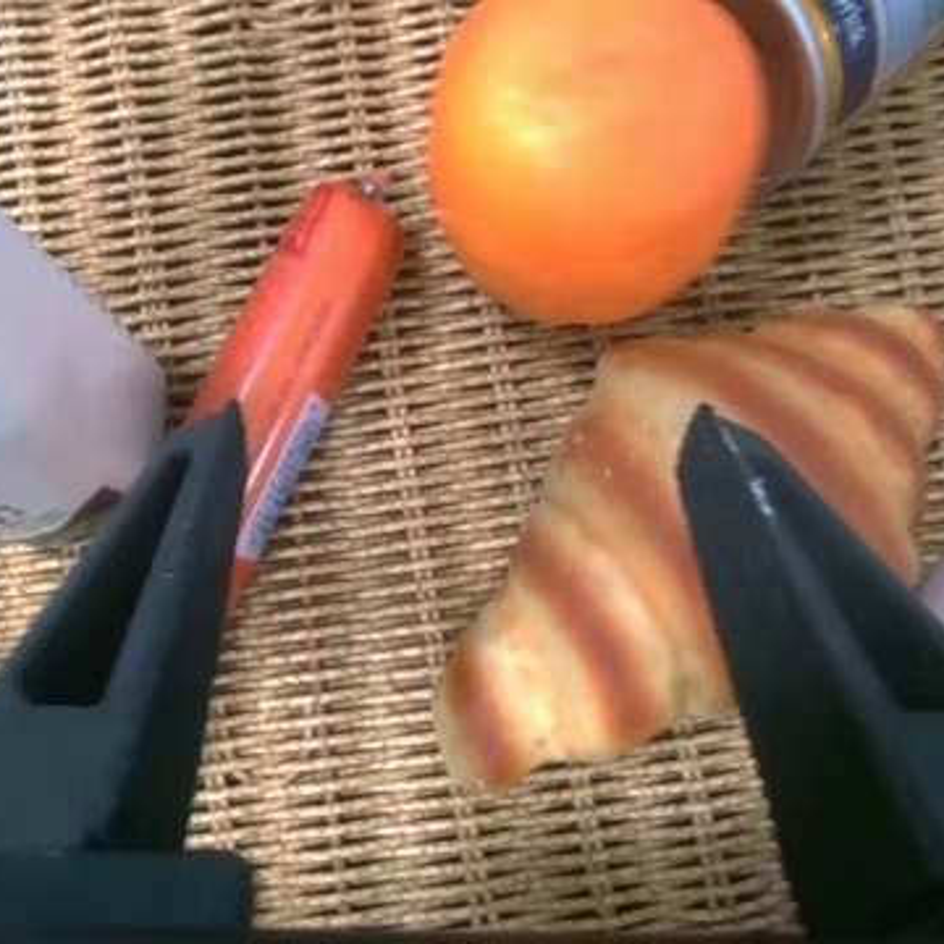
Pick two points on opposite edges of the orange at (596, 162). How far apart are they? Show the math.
Real span ≈ 6.8 cm
Opposite edges: (426, 162), (764, 162)
Span in pixels = 764 - 426 = 338 px
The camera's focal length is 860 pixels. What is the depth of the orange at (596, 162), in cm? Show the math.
Depth = focal length * real span / span in pixels = 860 * 6.8 / 338 = 17.3 cm
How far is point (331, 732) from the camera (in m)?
0.21
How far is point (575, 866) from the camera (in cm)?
20.7
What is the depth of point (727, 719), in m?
0.21
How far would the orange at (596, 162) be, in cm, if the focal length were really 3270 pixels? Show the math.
Depth = focal length * real span / span in pixels = 3270 * 6.8 / 338 = 65.8 cm
